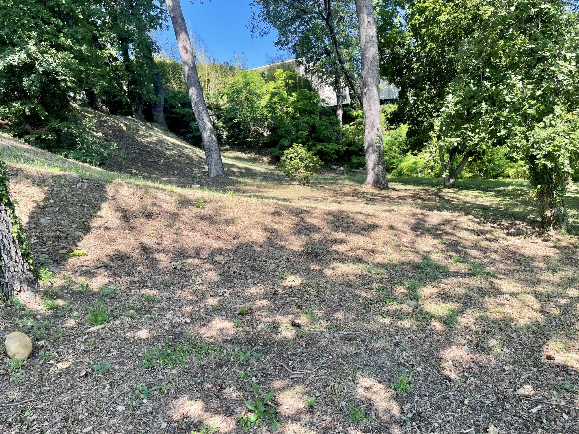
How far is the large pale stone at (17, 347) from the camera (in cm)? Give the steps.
Edges: (18, 331), (18, 360)
True span ≈ 21.3 cm
Apparent span = 360 - 331 = 29 px
Focal length ≈ 320 px
Distance = focal length · true span / apparent span = 320 · 21.3 / 29 = 235.0 cm
